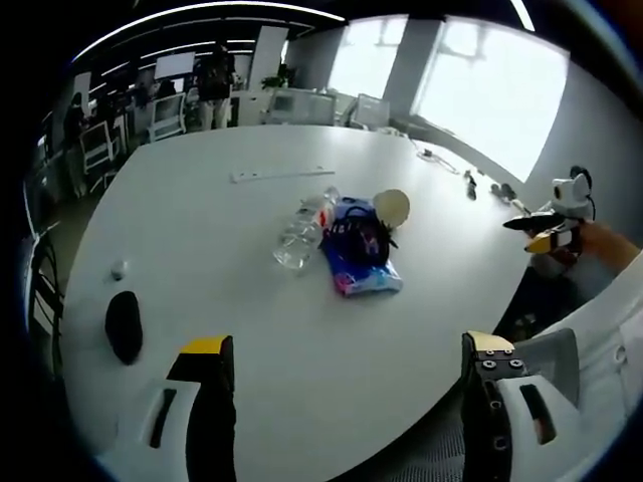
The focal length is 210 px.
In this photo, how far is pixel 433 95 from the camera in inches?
81.27

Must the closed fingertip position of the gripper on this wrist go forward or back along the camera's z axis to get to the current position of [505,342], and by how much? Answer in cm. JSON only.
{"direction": "back", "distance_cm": 4.3}

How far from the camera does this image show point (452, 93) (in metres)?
1.847

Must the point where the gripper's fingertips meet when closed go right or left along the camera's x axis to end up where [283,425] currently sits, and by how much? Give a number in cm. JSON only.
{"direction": "left", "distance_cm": 5.8}

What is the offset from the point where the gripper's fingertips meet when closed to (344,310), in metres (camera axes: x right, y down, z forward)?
(0.006, 0.036, 0.159)

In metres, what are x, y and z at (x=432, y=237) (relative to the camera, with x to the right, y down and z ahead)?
(0.214, -0.024, 0.473)

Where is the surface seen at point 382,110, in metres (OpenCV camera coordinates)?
(0.445, -1.512, 1.981)

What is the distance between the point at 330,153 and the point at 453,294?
0.617m

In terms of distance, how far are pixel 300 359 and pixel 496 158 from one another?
2541 mm

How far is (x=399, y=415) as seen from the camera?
0.188m

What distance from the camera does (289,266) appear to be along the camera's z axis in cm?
31.3

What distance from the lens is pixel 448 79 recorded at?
5.871 feet

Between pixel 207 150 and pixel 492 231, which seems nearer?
pixel 207 150

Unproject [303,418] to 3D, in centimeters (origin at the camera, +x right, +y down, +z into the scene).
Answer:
(-4.0, 18.0, 17.0)

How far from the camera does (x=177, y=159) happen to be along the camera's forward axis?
0.495m

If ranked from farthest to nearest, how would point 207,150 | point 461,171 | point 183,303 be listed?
1. point 461,171
2. point 207,150
3. point 183,303

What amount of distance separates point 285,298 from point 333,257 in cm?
10.0

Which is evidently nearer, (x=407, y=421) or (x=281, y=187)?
(x=407, y=421)

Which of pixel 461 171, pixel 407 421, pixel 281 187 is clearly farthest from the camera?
pixel 461 171

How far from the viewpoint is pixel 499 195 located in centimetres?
104.7

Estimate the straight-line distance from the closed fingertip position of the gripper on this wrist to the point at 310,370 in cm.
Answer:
13.1

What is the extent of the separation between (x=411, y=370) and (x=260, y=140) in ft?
2.775

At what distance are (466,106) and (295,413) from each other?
287.0cm

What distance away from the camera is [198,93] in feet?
5.295

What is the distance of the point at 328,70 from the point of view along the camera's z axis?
134.11 inches

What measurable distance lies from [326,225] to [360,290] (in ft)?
0.369

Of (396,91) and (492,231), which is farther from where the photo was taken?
(396,91)
